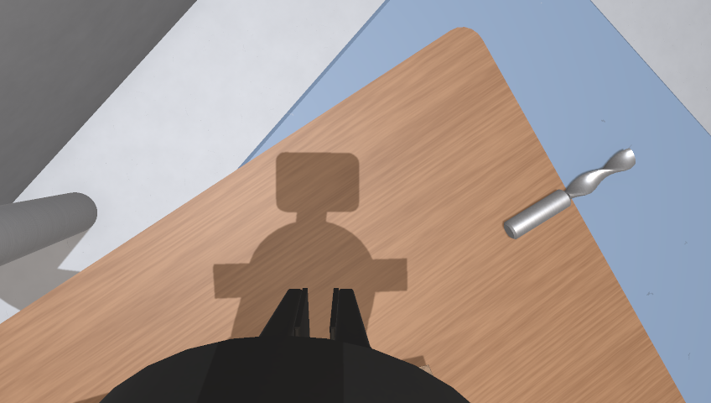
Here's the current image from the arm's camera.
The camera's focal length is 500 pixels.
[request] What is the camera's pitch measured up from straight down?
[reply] around 12 deg
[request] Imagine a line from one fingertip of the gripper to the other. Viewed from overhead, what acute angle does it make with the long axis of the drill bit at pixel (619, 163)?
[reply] around 28 deg
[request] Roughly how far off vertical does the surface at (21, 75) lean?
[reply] around 0 deg
